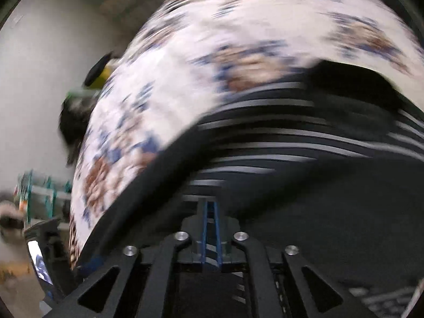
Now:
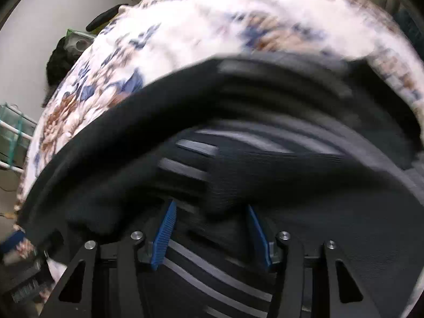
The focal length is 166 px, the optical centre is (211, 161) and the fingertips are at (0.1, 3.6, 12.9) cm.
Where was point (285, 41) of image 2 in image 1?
[252, 68]
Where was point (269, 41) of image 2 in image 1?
[239, 73]
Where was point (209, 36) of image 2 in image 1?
[193, 87]
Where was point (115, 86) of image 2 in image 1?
[139, 147]
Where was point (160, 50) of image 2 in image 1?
[163, 110]
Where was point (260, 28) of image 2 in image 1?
[229, 63]
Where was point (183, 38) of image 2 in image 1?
[174, 94]
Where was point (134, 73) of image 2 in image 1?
[150, 135]
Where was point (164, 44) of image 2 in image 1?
[164, 103]
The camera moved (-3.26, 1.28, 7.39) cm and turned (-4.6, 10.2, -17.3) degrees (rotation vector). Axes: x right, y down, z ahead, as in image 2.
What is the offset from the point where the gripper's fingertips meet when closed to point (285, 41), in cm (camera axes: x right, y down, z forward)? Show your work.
Match in image 1: (252, 68)
Lens distortion: too large to triangulate
Depth by eye ≈ 17.0 cm
Right of the camera ≈ 10.4 cm
Down from the camera ≈ -16.9 cm
From the fingertips = (right, down, depth) - fingertips = (10.4, -16.9, 17.0) - (0.1, 3.6, 12.9) = (10.3, -20.5, 4.1) cm
If I closed now, would that point be between the fingertips? no
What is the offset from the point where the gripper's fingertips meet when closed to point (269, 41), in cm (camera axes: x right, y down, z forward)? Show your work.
Match in image 1: (239, 73)
Lens distortion: too large to triangulate
Depth by eye ≈ 17.2 cm
Right of the camera ≈ 7.8 cm
Down from the camera ≈ -16.3 cm
From the fingertips = (right, down, depth) - fingertips = (7.8, -16.3, 17.2) - (0.1, 3.6, 12.9) = (7.7, -19.9, 4.3) cm
If I closed now, would that point be between the fingertips? no
